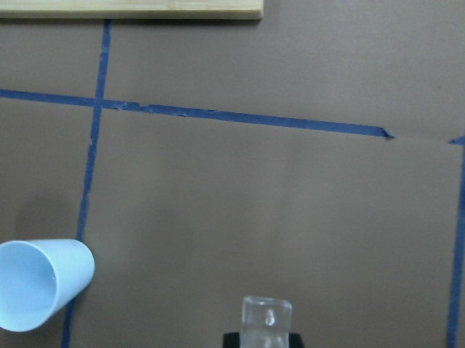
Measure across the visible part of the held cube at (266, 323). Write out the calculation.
Actual span ≈ 2.3 cm
Edges: (241, 321), (290, 325)
Apparent span = √((290 − 241)² + (325 − 321)²) = 49 px
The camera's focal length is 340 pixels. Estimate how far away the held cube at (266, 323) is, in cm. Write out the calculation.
Distance = focal length × actual span ÷ apparent span = 340 × 2.3 ÷ 49 = 16.0 cm
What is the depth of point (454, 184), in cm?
33.6
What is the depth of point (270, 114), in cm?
35.7
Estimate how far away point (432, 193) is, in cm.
33.7
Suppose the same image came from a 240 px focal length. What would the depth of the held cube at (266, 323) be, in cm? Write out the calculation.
Distance = focal length × actual span ÷ apparent span = 240 × 2.3 ÷ 49 = 11.3 cm
